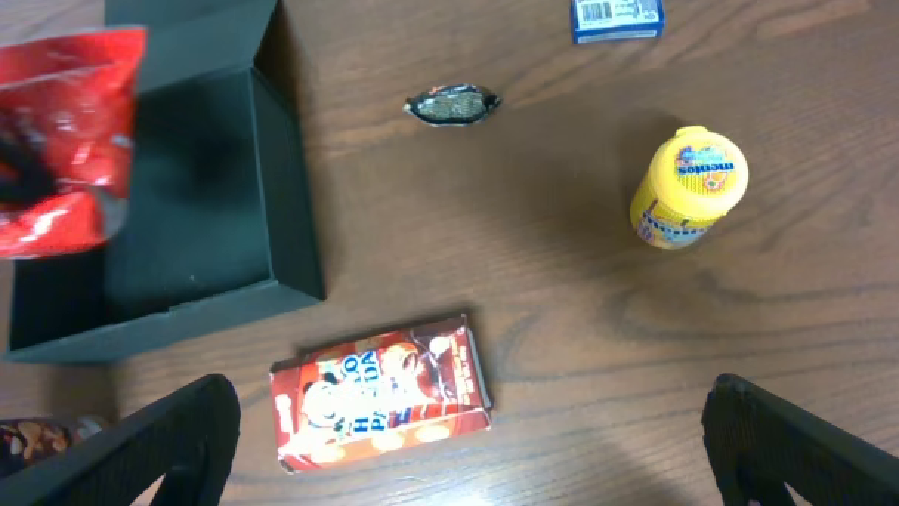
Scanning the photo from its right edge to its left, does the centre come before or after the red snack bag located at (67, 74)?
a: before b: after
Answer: a
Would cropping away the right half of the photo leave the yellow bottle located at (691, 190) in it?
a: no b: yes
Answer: a
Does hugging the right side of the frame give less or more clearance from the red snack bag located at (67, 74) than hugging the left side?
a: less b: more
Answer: b
